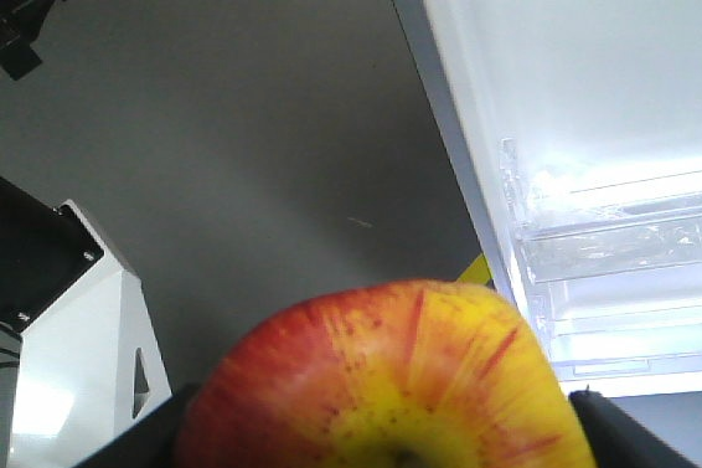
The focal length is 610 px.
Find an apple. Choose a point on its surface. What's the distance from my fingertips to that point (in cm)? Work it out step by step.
Where the fingertips would meet: pixel (397, 431), depth ≈ 12.0 cm
Apple: pixel (391, 446), depth ≈ 8.7 cm
Ahead = object depth − fingertip depth = 8.7 − 12.0 = -3.3 cm
Right of the fingertips ≈ -0.1 cm
Down from the fingertips ≈ -0.6 cm
Distance = √(ahead² + right² + down²) = √((-3.3)² + (-0.1)² + (-0.6)²) = 3.4 cm
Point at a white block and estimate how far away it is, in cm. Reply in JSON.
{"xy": [75, 361], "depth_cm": 46.6}
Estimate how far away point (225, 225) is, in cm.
147.6
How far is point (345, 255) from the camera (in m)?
1.338
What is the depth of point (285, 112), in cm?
158.3
